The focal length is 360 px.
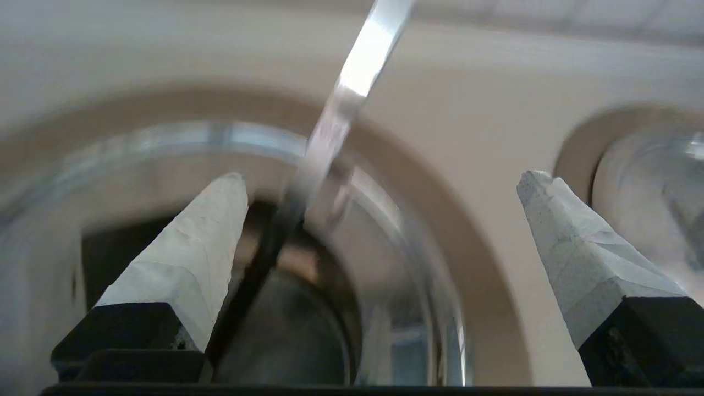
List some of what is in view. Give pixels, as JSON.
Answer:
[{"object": "stainless lid", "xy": [385, 231]}]

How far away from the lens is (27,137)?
0.644ft

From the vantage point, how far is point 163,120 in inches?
8.84

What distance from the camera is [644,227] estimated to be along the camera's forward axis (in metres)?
0.254

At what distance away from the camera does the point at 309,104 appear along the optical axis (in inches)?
9.88

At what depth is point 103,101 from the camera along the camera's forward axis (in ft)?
0.716

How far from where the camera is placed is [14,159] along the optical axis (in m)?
0.188

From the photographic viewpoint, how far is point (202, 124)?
9.06 inches

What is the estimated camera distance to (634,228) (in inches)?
9.92
